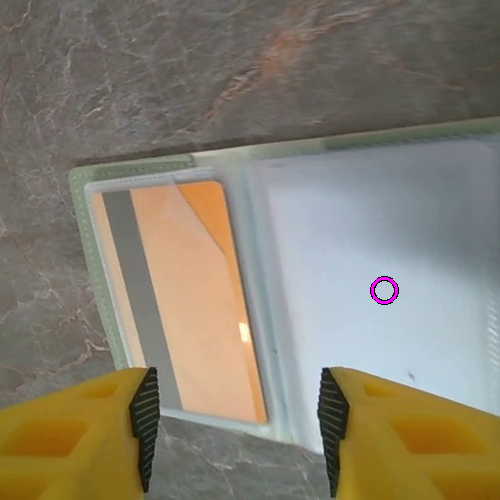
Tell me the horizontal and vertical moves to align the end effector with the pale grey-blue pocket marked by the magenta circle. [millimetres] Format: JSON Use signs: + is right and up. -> {"right_mm": 39, "up_mm": 1}
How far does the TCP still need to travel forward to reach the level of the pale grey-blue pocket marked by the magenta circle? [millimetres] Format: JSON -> {"value_mm": 33}
